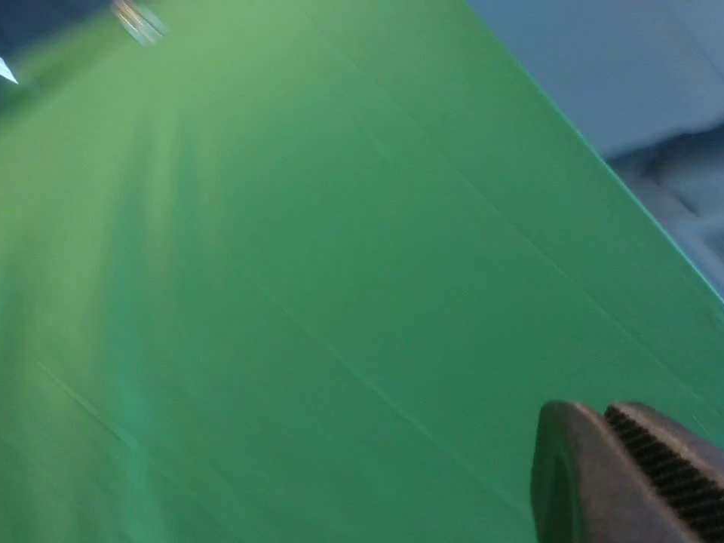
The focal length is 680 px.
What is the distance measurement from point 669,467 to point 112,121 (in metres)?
0.623

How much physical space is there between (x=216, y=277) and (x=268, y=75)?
0.690 ft

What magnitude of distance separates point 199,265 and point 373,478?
11.12 inches

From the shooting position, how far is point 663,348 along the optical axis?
831 mm

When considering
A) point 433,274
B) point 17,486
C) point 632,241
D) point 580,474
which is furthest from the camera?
point 632,241

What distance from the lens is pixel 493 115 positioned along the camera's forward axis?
0.766 meters

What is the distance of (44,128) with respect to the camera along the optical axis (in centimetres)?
60.7

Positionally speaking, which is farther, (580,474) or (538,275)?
(538,275)

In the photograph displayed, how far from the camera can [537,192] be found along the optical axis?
2.563ft

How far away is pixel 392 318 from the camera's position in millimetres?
720

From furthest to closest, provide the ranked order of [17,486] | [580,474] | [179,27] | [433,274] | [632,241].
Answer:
[632,241]
[433,274]
[179,27]
[17,486]
[580,474]

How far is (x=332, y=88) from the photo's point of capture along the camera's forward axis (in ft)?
2.327

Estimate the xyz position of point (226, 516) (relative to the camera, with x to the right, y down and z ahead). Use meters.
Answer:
(-0.131, 0.236, 0.651)

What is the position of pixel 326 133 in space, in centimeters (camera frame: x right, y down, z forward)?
(-3.6, -14.2, 70.5)

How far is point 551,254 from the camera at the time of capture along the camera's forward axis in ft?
2.577

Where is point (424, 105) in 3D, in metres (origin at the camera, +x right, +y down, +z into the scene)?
(0.067, -0.179, 0.741)

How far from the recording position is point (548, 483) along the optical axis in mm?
112

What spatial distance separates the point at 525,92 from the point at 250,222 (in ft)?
1.142

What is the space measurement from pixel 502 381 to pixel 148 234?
0.409 m

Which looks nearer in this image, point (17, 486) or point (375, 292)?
point (17, 486)

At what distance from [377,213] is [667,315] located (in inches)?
15.11

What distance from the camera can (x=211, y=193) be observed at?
2.166ft

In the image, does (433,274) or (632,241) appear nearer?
(433,274)
